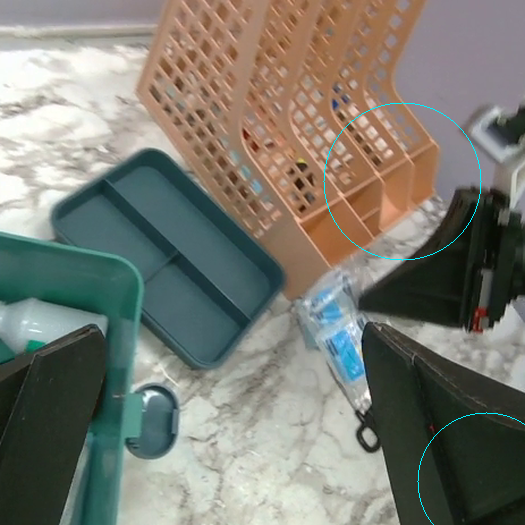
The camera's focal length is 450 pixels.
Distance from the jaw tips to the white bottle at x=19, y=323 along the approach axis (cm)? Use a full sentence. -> The forward distance from the fingertips along the tool axis to the white bottle at x=19, y=323 is 11.1 cm.
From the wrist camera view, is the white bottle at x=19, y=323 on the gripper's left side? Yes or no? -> Yes
